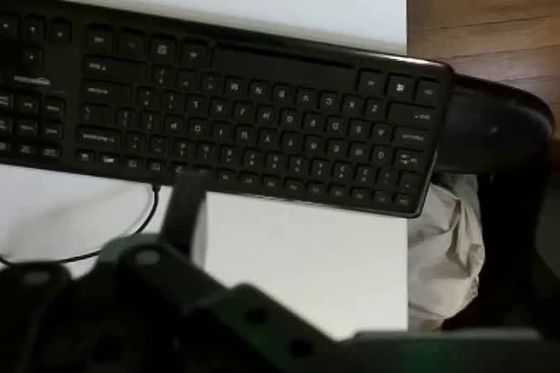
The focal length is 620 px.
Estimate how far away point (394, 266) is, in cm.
57.6
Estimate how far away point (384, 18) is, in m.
0.485
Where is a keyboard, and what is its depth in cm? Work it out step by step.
Position in the image: (16, 79)
Edge pixels: (135, 180), (161, 17)
Size in pixels = √((161 − 135)² + (180 − 17)²) = 165 px
Real size ≈ 13.5 cm
Distance = focal length × real size ÷ size in pixels = 620 × 13.5 ÷ 165 = 50.7 cm
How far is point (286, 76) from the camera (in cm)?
48.5
